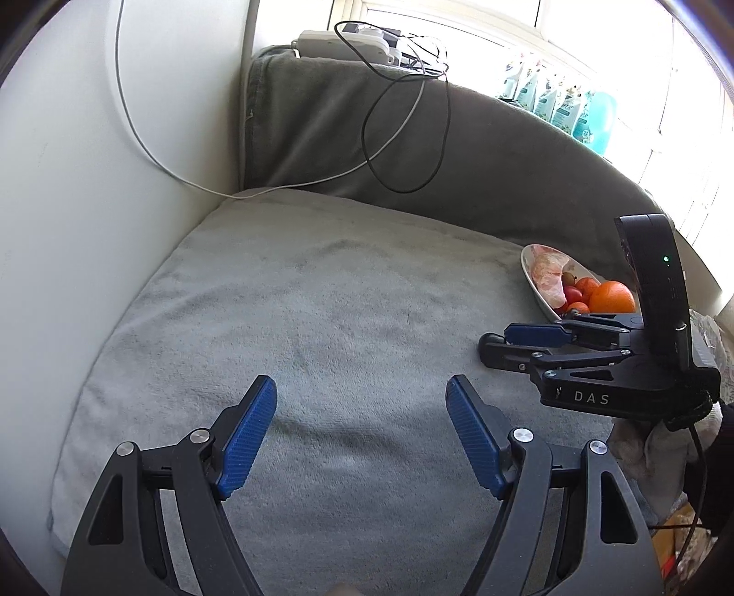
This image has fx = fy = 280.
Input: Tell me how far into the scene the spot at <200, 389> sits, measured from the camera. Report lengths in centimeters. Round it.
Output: 15 centimeters
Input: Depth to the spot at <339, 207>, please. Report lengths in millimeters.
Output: 341 millimeters
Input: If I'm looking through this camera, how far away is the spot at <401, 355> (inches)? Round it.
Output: 8 inches
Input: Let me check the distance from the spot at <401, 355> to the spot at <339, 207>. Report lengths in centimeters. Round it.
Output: 22 centimeters
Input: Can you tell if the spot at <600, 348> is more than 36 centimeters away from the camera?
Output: no
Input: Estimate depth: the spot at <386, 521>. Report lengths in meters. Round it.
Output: 0.12 meters
